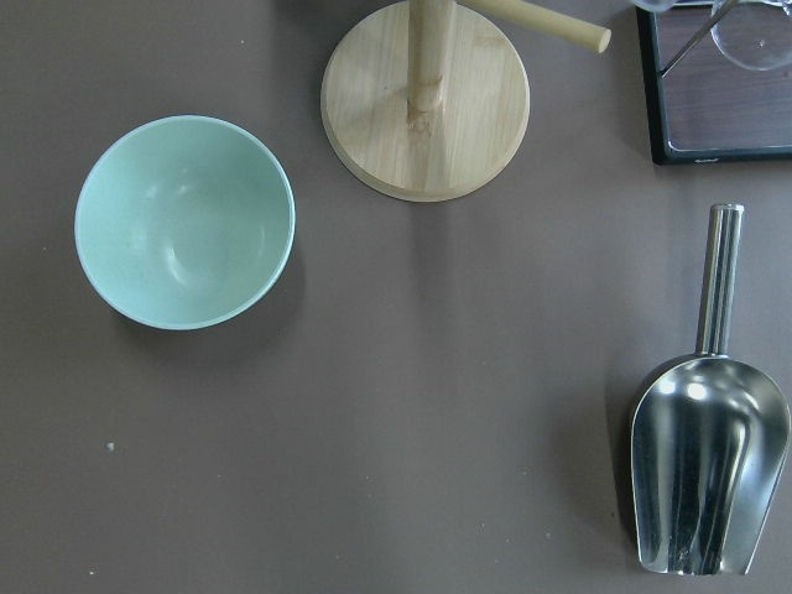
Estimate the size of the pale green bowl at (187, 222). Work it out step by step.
Actual size ≈ 13.4 cm
Edge pixels: (84, 273), (284, 173)
Apparent size = √((284 − 84)² + (273 − 173)²) = 224 px
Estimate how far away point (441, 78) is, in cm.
36.5
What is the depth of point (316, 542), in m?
0.381
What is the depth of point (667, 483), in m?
0.362
